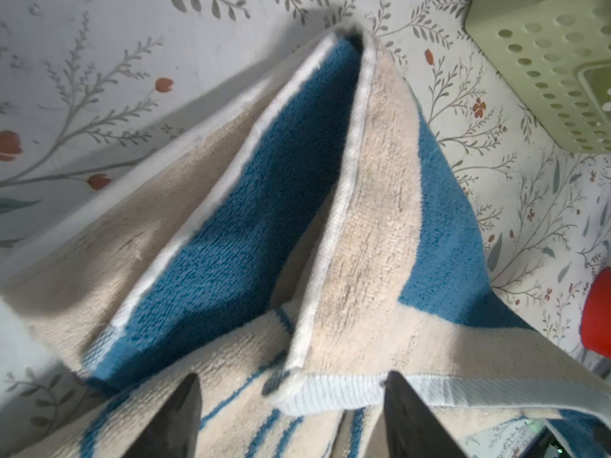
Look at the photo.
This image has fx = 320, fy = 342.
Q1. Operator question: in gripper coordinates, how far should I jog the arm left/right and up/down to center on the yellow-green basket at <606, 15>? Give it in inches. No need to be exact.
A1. right by 6 in and up by 4 in

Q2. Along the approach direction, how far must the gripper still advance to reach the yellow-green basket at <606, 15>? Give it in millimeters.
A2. 109 mm

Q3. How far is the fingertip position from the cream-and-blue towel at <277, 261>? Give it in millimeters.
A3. 61 mm

